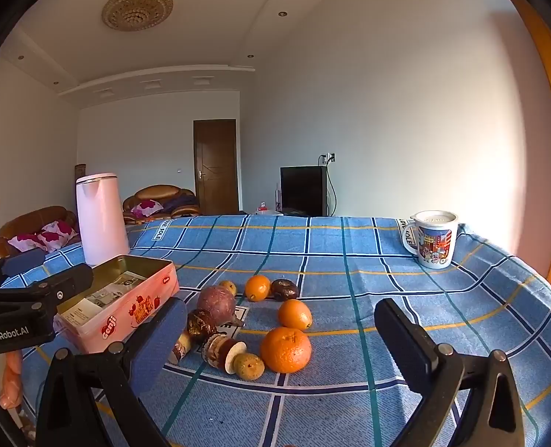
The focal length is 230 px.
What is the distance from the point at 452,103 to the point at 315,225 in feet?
3.546

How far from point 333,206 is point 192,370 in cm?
180.7

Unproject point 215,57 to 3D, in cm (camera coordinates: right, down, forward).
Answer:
(-96.5, -264.7, 278.3)

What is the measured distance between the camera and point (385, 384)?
13.9 cm

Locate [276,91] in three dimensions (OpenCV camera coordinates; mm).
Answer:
(11, -1746, 2627)

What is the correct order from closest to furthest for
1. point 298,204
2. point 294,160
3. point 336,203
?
point 336,203 → point 298,204 → point 294,160

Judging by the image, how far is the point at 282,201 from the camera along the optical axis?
2.401m

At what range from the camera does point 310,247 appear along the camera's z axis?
467mm

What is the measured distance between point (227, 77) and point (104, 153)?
2755 mm

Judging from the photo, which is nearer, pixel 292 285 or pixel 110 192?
pixel 292 285

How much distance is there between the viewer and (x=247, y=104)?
3.772 metres

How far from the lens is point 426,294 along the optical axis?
269 mm

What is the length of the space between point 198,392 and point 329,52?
226.8 cm

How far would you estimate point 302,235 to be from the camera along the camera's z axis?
49.5 cm

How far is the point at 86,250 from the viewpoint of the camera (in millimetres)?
414

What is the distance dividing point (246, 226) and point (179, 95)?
452.6cm

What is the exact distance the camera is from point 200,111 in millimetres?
4003

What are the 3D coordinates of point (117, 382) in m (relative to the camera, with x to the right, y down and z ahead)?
(-0.049, 0.048, 0.043)

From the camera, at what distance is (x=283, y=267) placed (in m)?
0.406

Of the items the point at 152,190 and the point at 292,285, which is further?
the point at 152,190

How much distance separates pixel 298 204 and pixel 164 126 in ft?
11.118

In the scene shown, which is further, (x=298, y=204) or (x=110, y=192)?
(x=298, y=204)

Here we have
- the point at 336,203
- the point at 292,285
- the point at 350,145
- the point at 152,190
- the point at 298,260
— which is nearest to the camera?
the point at 292,285
